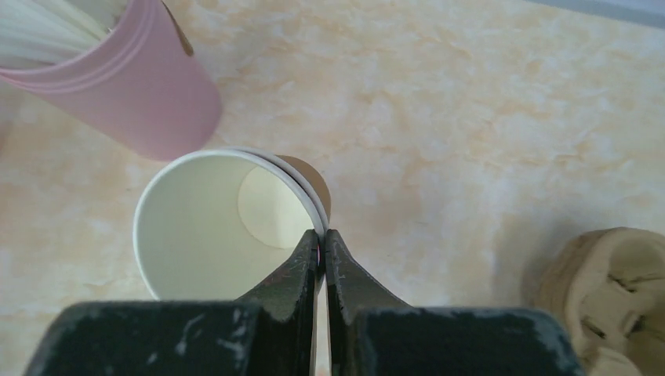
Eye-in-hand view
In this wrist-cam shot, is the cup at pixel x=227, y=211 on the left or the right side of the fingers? left
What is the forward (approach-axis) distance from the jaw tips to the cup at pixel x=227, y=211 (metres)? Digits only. 0.036
